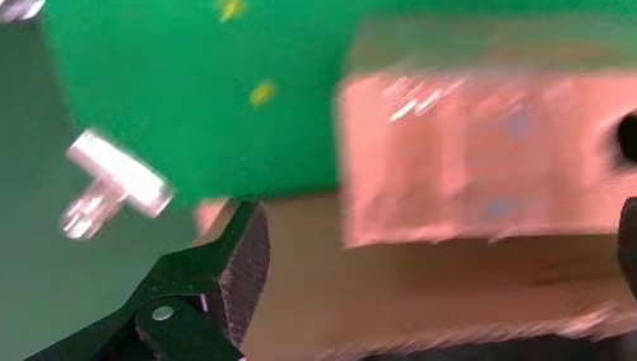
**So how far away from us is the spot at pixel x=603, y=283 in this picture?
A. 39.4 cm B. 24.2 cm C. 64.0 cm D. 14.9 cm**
B

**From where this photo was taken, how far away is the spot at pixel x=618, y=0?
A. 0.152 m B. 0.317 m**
B

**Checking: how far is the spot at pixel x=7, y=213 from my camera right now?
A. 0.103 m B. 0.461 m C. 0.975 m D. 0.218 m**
B

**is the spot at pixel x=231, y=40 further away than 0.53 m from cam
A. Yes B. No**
B

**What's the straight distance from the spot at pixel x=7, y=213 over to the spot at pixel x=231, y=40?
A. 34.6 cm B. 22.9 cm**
B

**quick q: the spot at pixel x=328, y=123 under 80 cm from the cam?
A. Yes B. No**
A

